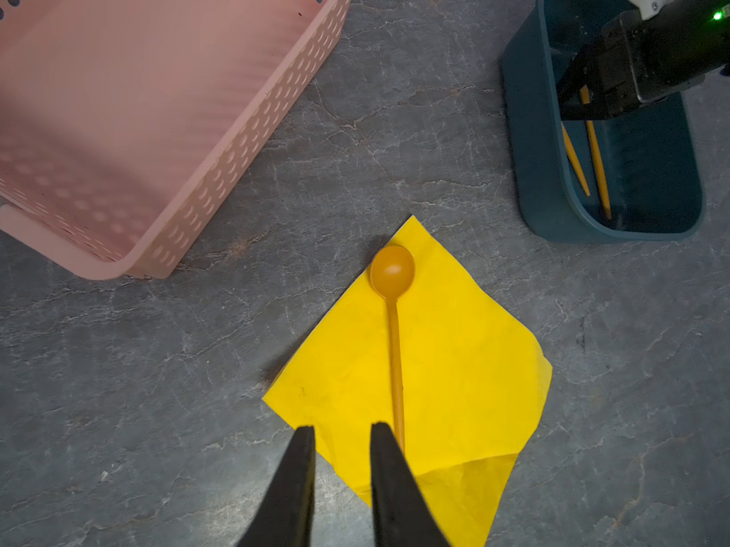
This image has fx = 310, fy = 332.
- how much to nudge the hand left or right for the pink perforated basket at [107, 110]
I need it in centimetres. Round it.
- 18 centimetres to the left
- Q: lateral offset of the spoon at [393, 266] from the end effector's fingertips. I need it in centimetres. Round it.
- 5 centimetres to the right
- I need the approach-axis distance from the fingertips to the pink perforated basket at [107, 110]. I need it in centimetres. Round it.
- about 21 centimetres
- The yellow napkin at [475, 367] sideways from the fingers: how far in centimetres? Round it.
- 13 centimetres to the right
- Would the hand remain short of the yellow napkin at [475, 367] following a 20 centimetres forward move along its axis?
- no
